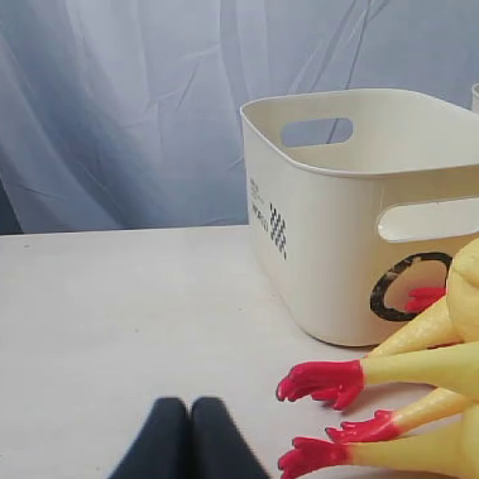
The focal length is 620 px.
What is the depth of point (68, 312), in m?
0.545
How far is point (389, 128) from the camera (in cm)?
61.7
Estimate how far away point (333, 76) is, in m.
0.764
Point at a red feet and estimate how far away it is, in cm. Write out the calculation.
Pixel: (310, 454)
Opposite edges: (278, 464), (338, 445)
Size in pixels = √((338 − 278)² + (464 − 445)²) = 63 px
Actual size ≈ 3.4 cm
Distance from the camera = focal length × actual size / size in pixels = 620 × 3.4 / 63 = 33.5 cm
